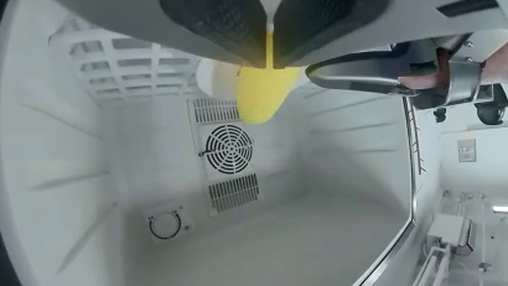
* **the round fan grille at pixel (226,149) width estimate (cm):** 8.2
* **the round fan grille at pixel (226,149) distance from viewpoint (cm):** 29.5
